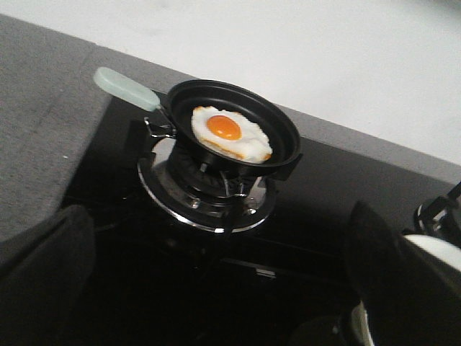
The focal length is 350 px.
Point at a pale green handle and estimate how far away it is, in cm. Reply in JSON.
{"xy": [117, 84], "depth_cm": 32.2}
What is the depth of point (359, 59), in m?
0.65
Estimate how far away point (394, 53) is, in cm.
64.2
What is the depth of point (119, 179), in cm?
39.0
